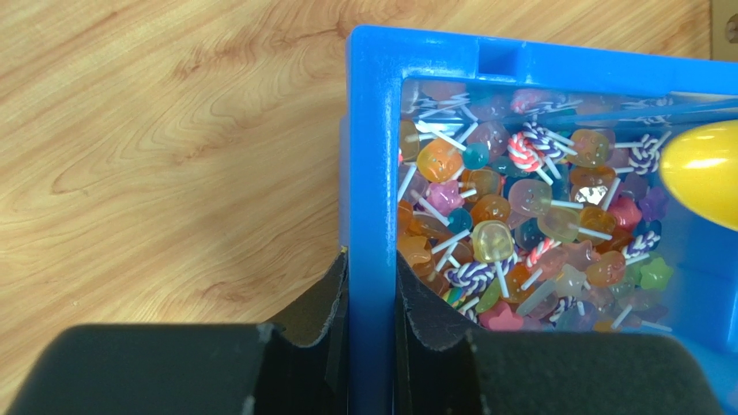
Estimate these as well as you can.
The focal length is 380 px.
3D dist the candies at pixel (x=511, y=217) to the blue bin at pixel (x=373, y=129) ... 14.6 cm
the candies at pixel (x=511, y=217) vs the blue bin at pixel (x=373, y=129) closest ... the blue bin
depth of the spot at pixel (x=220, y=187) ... 20.1 cm
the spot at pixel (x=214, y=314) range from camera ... 20.8 cm
